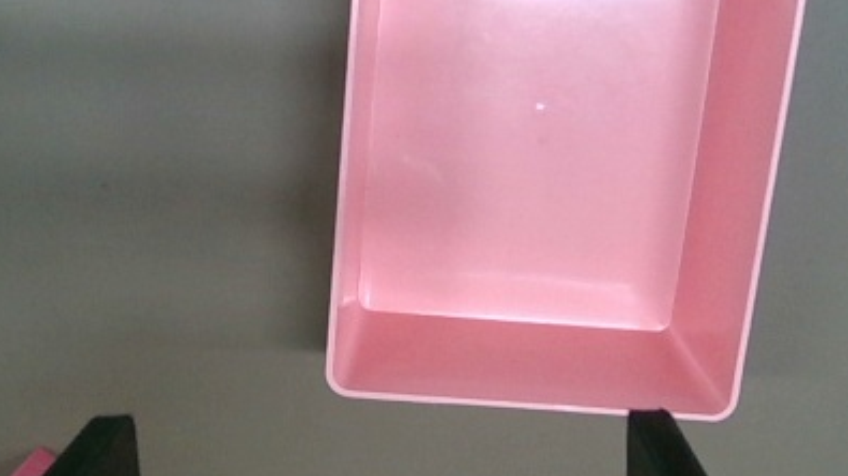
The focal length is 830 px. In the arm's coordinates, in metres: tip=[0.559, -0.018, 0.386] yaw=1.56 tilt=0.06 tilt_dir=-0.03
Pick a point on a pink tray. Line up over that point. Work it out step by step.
Pink tray: pixel (578, 5)
Where the gripper would land: (416, 108)
Error right in the image ≈ 0.105 m
Error up in the image ≈ 0.066 m
Image right, in the arm's axes = (cos(yaw), sin(yaw)) = (cos(1.56), sin(1.56)) = (0.011, 1.000)
Image up, in the arm's axes = (-sin(yaw), cos(yaw)) = (-1.000, 0.011)
Move = error right × image right + error up × image up = 0.105 × (0.011, 1.000) + 0.066 × (-1.000, 0.011) = (-0.065, 0.106) m
New position = tip + move = (0.559, -0.018) + (-0.065, 0.106) = (0.494, 0.088) m
Distance to move = √((-0.065)² + 0.106²) = 0.124 m
Lined up before the move (within 0.02 m)? 0.124 ≥ 0.02, so no
